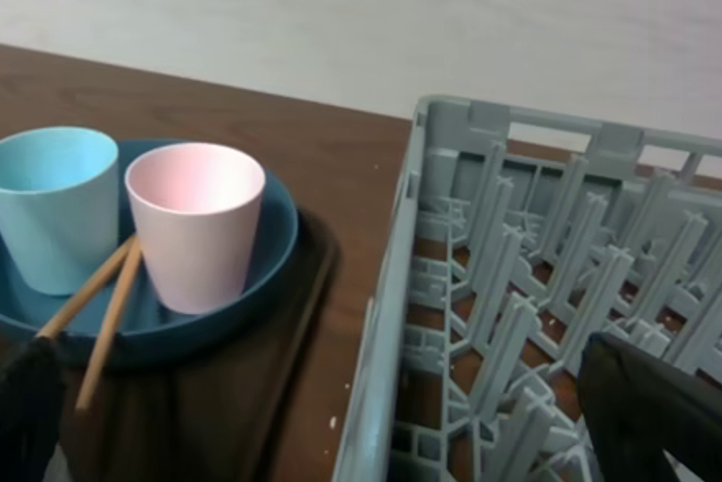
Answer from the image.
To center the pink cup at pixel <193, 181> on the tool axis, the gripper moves 71 millimeters to the left and 60 millimeters down.
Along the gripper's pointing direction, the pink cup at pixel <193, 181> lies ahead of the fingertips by 223 millimeters.
